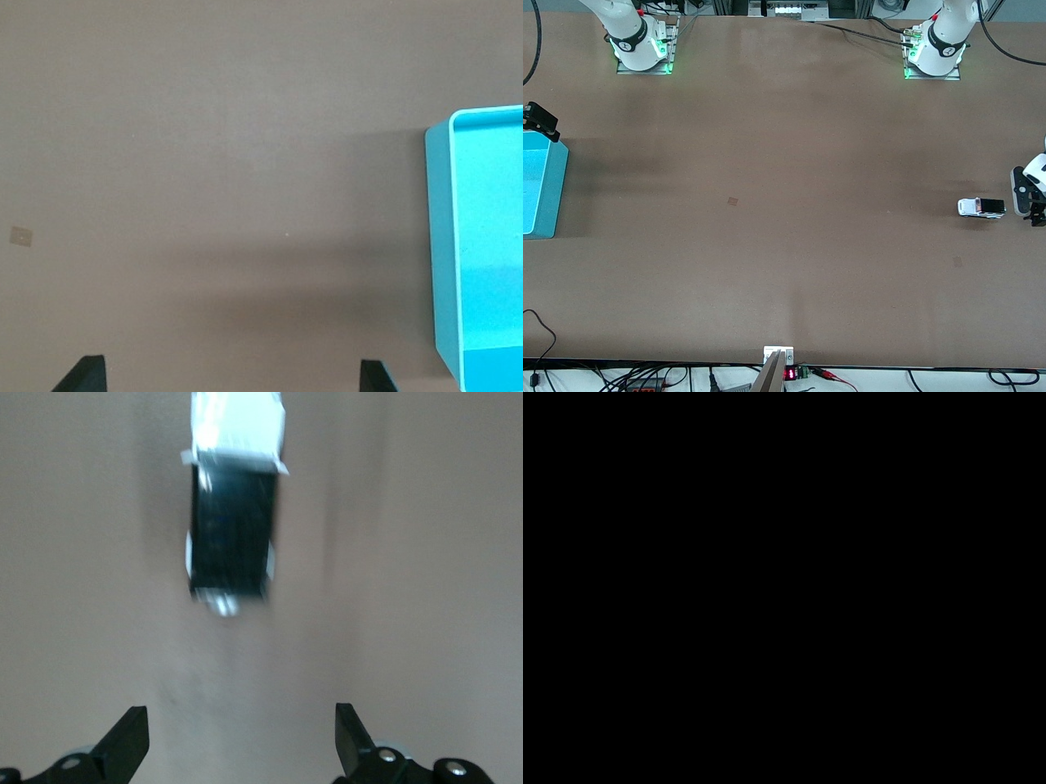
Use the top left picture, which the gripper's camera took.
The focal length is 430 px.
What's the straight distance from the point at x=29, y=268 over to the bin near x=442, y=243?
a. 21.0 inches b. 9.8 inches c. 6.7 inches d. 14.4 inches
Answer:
a.
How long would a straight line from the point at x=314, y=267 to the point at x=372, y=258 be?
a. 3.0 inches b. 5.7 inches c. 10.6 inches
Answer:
a.
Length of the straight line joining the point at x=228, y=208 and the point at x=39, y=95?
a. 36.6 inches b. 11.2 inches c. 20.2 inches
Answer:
b.
